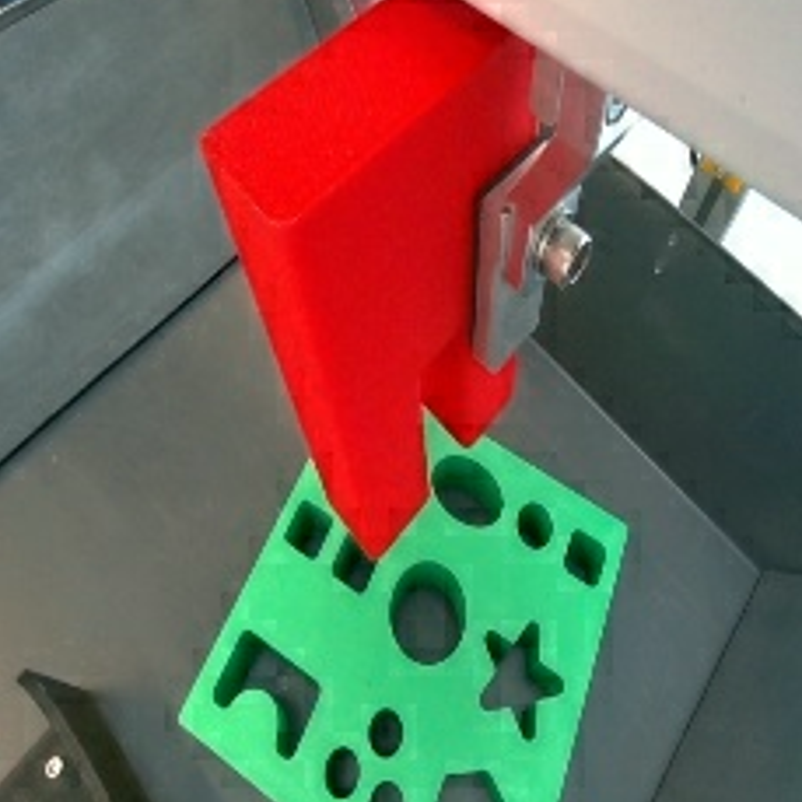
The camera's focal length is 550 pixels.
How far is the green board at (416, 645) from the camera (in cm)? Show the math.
Physical size: about 23.0 cm
Opposite edges: (255, 565), (575, 725)
Apparent size = sqrt((575 - 255)^2 + (725 - 565)^2) = 358 px
Depth = focal length * physical size / apparent size = 550 * 23.0 / 358 = 35.3 cm
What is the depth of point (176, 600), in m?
0.418
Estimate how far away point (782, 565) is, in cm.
43.3
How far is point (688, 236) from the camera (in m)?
0.391
